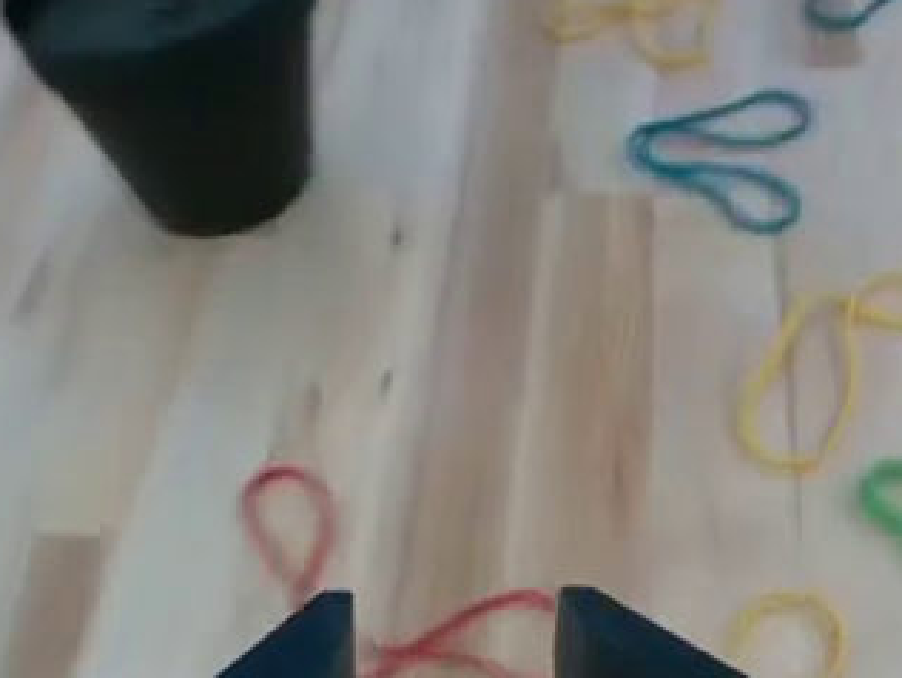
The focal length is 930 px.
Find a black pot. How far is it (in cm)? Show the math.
Position in the image: (160, 32)
Edge pixels: (58, 92), (308, 92)
Apparent size = 308 - 58 = 250 px
True size ≈ 9.5 cm
Distance = focal length * true size / apparent size = 930 * 9.5 / 250 = 35.3 cm
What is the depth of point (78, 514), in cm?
32.9
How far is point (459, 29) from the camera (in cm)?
46.3
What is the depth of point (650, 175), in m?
0.383
